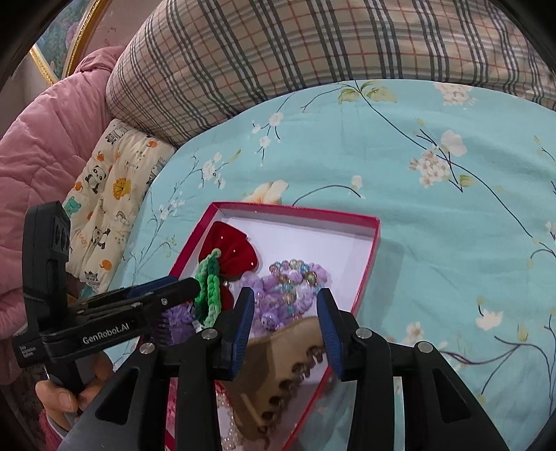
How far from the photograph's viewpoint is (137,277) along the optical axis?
1.054 ft

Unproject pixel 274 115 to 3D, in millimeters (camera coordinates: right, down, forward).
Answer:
(-12, -190, 293)

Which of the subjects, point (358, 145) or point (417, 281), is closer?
point (417, 281)

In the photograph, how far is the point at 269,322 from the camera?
155 millimetres

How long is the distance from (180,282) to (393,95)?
31.7 centimetres

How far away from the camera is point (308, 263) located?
0.639 ft

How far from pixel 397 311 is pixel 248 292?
0.115 m

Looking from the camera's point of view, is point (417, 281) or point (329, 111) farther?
point (329, 111)

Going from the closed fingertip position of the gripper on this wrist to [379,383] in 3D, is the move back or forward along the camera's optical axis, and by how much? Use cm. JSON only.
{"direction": "back", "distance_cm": 7.7}

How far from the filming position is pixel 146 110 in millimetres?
387

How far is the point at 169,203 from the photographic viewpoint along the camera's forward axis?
1.194ft

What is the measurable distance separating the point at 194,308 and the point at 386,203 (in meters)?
0.212

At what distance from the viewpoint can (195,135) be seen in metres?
0.445

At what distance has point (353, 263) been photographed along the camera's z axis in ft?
0.574

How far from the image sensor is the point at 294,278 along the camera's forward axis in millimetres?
174

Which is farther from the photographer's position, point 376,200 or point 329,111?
point 329,111

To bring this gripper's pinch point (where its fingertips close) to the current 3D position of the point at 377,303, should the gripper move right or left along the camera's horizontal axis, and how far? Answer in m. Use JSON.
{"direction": "right", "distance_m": 0.074}

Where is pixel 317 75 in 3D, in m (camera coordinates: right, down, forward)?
(0.056, -0.255, 0.260)

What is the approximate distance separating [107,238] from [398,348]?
56.8 cm

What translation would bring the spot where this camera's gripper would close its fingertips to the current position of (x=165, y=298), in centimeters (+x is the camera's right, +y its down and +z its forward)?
(-8.9, 0.9, 1.2)

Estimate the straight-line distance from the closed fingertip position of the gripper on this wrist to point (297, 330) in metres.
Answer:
0.026

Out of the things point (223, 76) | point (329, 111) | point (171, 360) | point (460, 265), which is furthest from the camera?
point (223, 76)

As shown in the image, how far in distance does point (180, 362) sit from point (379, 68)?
375mm

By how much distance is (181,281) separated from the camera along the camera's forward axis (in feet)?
0.535

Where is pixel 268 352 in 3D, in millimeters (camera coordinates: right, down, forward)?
(-9, 74, 126)

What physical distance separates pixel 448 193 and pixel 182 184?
0.407 m

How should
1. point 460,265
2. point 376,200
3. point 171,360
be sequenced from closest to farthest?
1. point 171,360
2. point 460,265
3. point 376,200
